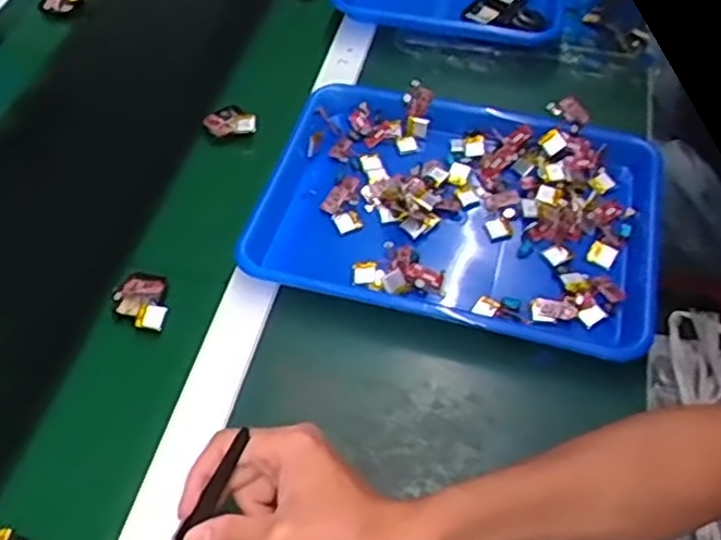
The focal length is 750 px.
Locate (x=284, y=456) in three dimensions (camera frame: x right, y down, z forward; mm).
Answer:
(-45, 110, 443)

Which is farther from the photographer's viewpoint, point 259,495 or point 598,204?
point 598,204

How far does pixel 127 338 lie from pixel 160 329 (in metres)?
0.026

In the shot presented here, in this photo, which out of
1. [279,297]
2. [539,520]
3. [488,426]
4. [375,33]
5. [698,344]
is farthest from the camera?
[698,344]

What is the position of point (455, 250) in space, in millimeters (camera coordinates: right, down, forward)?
(81, -16, 637)

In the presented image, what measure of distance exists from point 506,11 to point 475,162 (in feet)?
0.714

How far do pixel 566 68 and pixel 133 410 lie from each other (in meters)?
0.559

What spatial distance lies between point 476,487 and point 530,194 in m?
0.298

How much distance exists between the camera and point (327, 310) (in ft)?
1.898

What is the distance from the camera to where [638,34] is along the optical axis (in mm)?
810

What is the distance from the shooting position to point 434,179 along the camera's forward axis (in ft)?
2.199

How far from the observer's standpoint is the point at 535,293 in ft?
1.987

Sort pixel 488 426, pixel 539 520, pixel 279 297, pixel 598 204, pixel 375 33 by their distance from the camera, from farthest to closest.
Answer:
pixel 375 33, pixel 598 204, pixel 279 297, pixel 488 426, pixel 539 520

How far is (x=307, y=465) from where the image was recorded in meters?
0.440

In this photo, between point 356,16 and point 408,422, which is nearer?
point 408,422

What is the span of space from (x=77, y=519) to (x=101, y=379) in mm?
105

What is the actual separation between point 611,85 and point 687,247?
0.273m

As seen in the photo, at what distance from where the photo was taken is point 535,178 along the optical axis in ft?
2.189

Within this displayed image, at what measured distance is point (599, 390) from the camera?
0.549 metres

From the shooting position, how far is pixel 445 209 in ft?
2.153

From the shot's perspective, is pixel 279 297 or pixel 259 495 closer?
pixel 259 495

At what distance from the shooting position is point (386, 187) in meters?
0.657

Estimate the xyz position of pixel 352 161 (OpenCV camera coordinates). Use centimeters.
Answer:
(-0.8, -10.0, 69.2)
